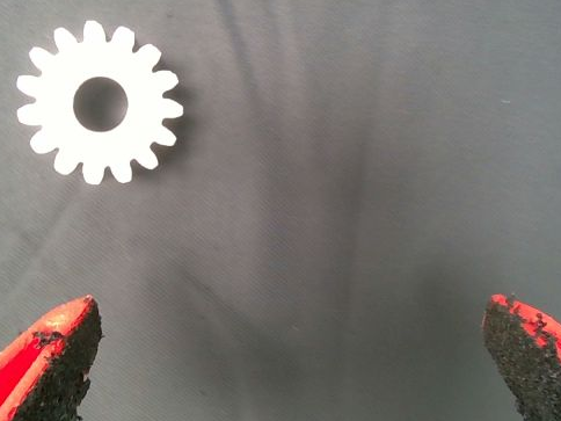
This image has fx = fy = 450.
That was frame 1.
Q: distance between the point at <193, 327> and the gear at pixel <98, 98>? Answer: 8.4 cm.
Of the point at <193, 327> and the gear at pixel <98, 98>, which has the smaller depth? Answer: The gear at pixel <98, 98>.
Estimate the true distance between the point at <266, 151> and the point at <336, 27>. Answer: 4.8 cm.
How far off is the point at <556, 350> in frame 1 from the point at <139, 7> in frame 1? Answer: 14.0 cm.
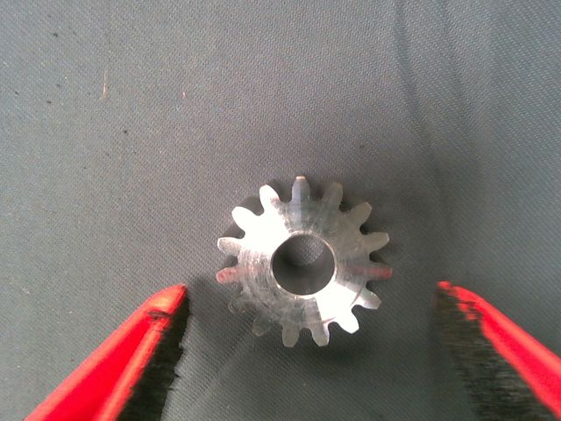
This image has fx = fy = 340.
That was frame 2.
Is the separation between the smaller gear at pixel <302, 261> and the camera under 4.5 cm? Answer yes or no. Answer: No.
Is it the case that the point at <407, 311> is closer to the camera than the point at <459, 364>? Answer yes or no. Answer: No.
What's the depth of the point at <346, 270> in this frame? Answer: 8.5 cm.
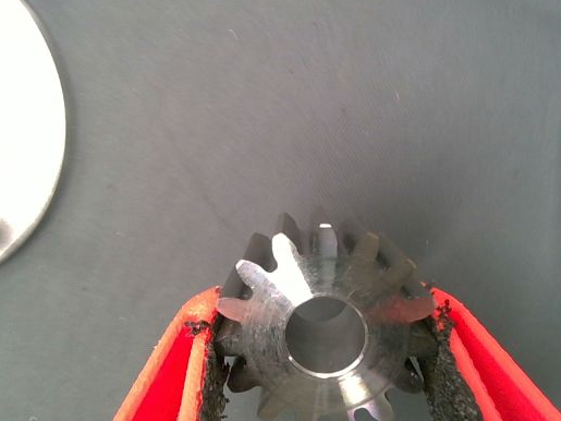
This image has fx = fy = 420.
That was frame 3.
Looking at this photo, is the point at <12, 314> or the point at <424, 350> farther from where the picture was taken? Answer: The point at <12, 314>.
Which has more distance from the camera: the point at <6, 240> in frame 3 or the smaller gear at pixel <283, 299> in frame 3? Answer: The point at <6, 240> in frame 3.
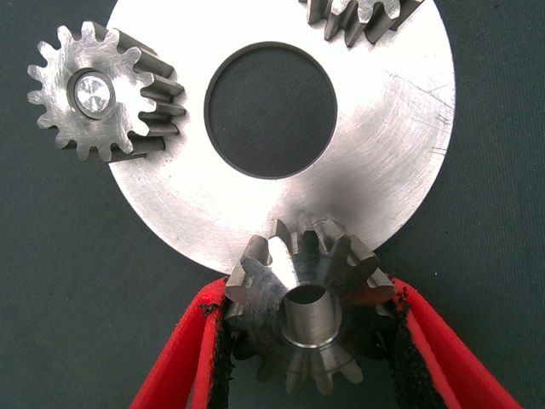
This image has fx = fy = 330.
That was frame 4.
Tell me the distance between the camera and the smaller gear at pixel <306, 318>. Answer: 8.4 cm.
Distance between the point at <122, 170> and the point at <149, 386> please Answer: 9.3 cm.
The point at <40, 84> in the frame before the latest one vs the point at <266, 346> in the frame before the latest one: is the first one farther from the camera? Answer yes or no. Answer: Yes.
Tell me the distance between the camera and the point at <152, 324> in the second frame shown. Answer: 7.5 cm.
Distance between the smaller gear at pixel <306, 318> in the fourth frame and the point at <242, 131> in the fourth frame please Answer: 7.9 cm.
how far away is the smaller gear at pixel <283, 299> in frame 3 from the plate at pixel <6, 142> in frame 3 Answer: 14.2 cm.
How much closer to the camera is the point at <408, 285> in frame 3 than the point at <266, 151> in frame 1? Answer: 7.3 cm.
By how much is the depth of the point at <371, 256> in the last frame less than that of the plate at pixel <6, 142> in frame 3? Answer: 8.3 cm.
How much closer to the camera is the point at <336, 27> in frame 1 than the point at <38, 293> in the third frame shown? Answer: 2.8 cm.
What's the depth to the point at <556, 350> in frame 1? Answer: 7.9 cm.
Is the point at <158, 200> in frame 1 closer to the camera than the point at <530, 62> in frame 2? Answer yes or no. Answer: No.
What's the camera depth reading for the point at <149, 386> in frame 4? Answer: 6.0 cm.
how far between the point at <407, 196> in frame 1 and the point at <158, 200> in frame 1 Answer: 8.8 cm.
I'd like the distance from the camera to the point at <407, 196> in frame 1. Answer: 16.2 cm.
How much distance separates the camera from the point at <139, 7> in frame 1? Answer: 13.7 cm.
